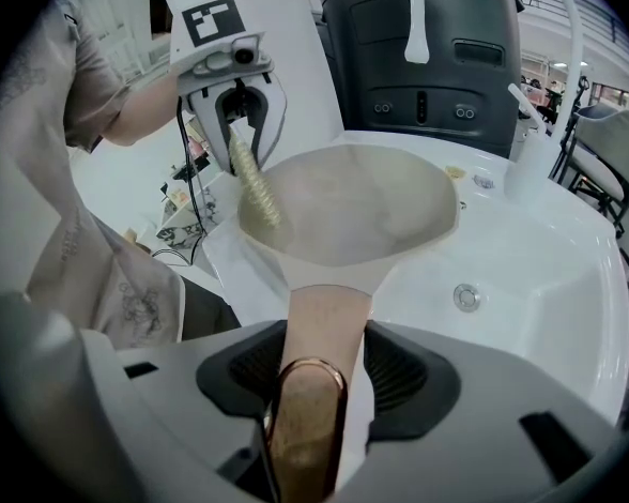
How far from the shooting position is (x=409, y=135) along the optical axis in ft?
0.924

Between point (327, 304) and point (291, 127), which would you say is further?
point (291, 127)

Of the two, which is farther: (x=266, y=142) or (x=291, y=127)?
(x=291, y=127)

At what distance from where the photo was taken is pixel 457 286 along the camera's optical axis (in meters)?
0.151

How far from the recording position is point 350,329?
99 millimetres

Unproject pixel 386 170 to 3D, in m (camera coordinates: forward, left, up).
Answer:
(0.268, -0.136, 0.153)

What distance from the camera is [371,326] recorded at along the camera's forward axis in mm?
100

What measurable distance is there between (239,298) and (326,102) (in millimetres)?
508

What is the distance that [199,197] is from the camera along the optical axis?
1.700ft

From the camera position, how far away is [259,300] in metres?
0.202

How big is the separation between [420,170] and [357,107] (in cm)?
36.2

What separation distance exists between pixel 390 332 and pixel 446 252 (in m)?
0.158

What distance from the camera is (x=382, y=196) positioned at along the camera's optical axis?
27.6 centimetres

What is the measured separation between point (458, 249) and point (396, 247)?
8.7 cm

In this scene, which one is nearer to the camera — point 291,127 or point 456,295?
point 456,295

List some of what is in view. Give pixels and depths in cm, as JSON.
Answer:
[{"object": "scrubber", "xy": [257, 184], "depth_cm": 12.3}]

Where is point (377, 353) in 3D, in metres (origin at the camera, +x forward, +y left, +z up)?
(0.092, -0.040, -0.067)

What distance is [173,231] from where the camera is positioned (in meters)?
0.498
